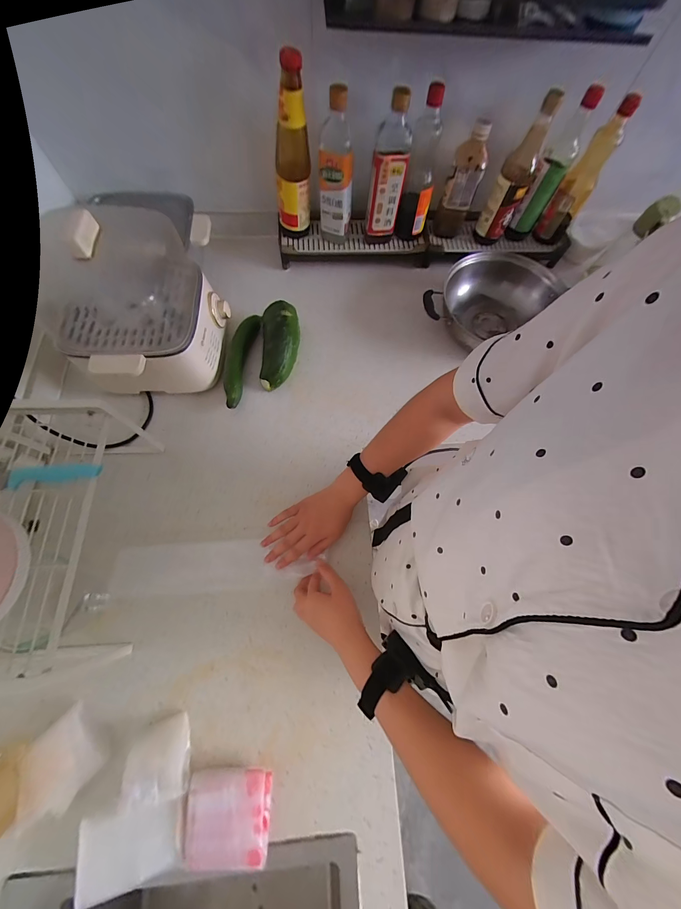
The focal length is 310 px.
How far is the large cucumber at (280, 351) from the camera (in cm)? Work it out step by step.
Edge pixels: (280, 299), (278, 388)
Physical size: about 17.7 cm
Size in pixels = sqrt((280 - 278)^2 + (388 - 299)^2) = 89 px
Depth = focal length * physical size / size in pixels = 310 * 17.7 / 89 = 61.7 cm
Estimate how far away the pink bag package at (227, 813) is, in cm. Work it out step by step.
Edge pixels: (224, 767), (224, 872)
Physical size: about 13.2 cm
Size in pixels = 872 - 767 = 105 px
Depth = focal length * physical size / size in pixels = 310 * 13.2 / 105 = 39.0 cm
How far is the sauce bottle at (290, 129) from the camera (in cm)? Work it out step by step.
Edge pixels: (293, 47), (292, 235)
Physical size: about 35.4 cm
Size in pixels = sqrt((293 - 292)^2 + (235 - 47)^2) = 188 px
Depth = focal length * physical size / size in pixels = 310 * 35.4 / 188 = 58.4 cm
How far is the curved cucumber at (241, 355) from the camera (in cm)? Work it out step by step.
Edge pixels: (253, 315), (227, 407)
Physical size: about 19.2 cm
Size in pixels = sqrt((253 - 227)^2 + (407 - 315)^2) = 96 px
Depth = focal length * physical size / size in pixels = 310 * 19.2 / 96 = 62.0 cm
